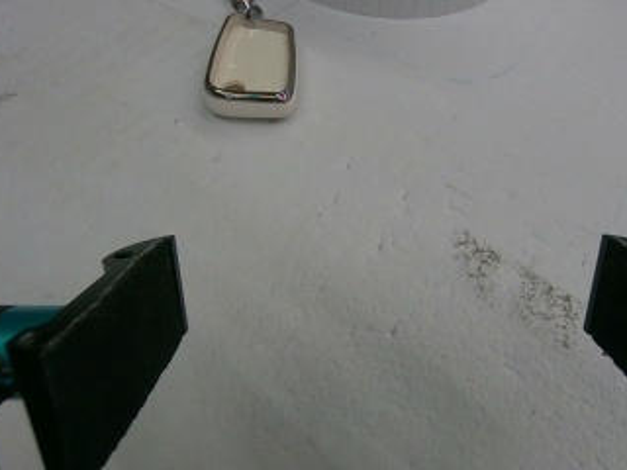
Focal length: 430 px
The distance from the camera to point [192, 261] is 15.6 centimeters.
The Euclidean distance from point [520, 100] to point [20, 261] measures 22.4 centimeters.
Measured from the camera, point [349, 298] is 14.8 centimeters away.
